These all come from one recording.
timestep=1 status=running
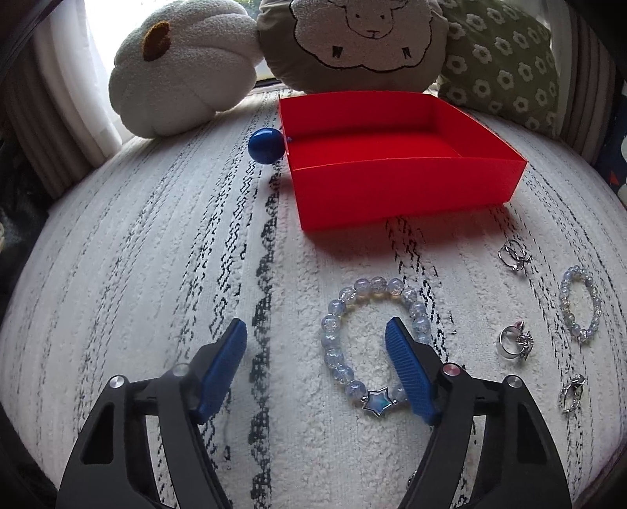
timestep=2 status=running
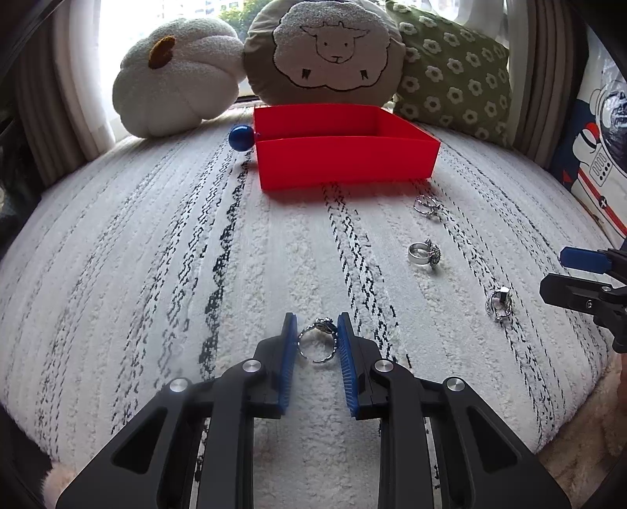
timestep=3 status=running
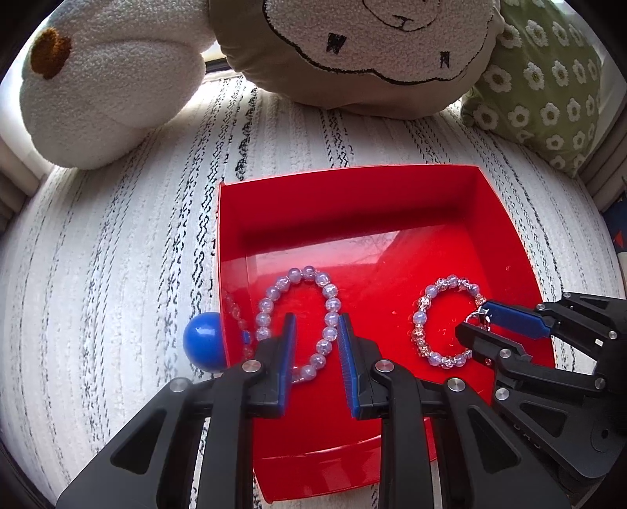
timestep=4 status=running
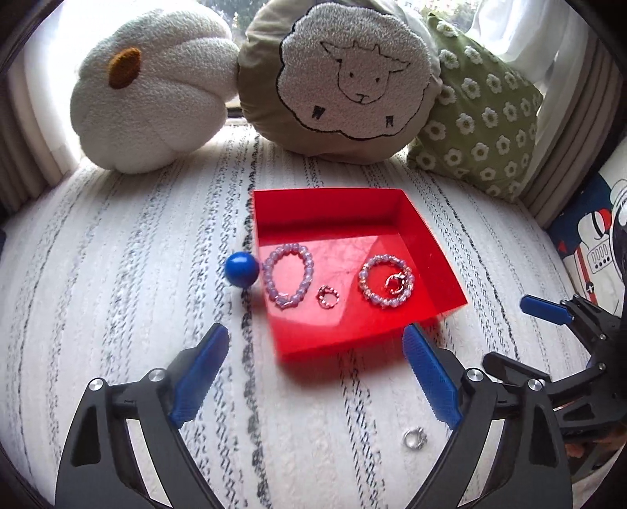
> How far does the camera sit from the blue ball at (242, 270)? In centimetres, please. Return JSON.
{"answer_cm": 20.7}
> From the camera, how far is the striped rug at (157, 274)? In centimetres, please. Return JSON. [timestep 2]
{"answer_cm": 15.5}
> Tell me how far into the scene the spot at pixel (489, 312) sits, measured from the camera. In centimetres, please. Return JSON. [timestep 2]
{"answer_cm": 13.4}
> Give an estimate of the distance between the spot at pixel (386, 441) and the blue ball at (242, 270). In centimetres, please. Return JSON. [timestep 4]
{"answer_cm": 21.1}
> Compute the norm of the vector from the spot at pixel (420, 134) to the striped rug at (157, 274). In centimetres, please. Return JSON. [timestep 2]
{"answer_cm": 31.4}
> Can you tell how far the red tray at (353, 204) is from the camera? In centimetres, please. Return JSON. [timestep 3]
{"answer_cm": 17.0}
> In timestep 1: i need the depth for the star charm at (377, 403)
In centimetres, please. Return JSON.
{"answer_cm": 9.5}
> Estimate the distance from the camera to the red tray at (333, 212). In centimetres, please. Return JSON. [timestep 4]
{"answer_cm": 30.2}
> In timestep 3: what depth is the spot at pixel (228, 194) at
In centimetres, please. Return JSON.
{"answer_cm": 13.6}
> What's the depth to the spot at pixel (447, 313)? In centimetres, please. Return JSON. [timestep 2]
{"answer_cm": 13.6}
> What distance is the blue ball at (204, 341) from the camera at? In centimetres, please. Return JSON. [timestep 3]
{"answer_cm": 10.6}
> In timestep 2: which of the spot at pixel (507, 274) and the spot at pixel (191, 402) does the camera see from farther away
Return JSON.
{"answer": "spot at pixel (507, 274)"}
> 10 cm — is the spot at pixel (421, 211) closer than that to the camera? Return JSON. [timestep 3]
{"answer": false}
